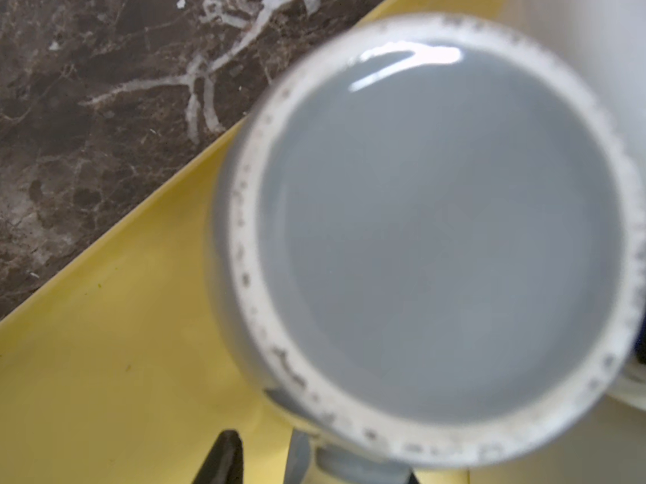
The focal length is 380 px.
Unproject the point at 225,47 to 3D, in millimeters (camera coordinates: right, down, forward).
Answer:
(-41, -76, 157)

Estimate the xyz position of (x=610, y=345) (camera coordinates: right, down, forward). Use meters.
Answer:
(0.035, 0.012, 0.048)

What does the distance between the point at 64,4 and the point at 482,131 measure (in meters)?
0.183

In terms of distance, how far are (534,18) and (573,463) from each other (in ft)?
0.334

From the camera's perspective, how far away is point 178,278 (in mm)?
143

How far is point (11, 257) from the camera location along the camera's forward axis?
14.3 cm

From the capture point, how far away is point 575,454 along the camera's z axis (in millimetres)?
103

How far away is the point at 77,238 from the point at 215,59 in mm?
87

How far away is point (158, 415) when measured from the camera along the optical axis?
13.9 centimetres

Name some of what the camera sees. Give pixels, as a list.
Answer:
- grey mug (430, 237)

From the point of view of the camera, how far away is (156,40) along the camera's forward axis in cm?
15.5

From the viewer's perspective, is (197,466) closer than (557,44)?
No

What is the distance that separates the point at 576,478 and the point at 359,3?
169 millimetres

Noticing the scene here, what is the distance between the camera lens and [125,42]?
0.505ft

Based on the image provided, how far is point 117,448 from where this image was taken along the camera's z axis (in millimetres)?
137

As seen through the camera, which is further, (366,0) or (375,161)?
(366,0)

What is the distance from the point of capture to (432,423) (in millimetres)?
48

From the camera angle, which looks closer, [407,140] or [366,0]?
[407,140]
